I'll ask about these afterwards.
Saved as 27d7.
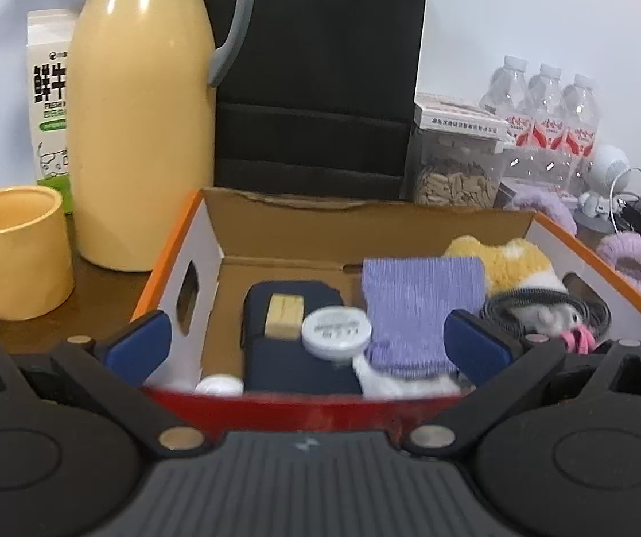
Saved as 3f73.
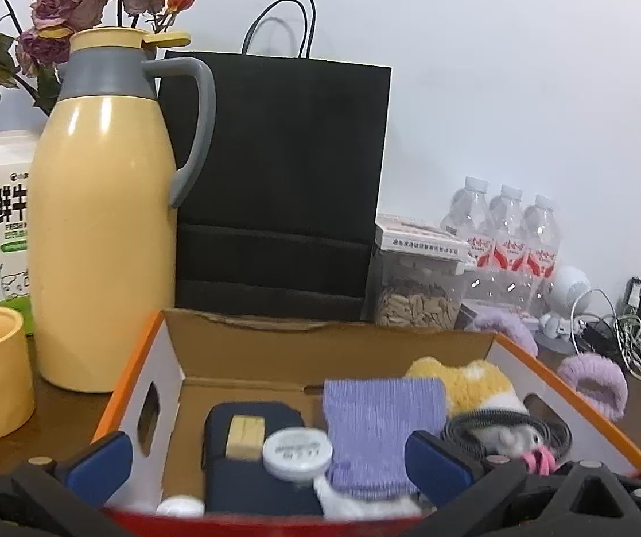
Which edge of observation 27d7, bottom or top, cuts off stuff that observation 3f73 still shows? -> top
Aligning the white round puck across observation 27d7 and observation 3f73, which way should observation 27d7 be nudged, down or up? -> down
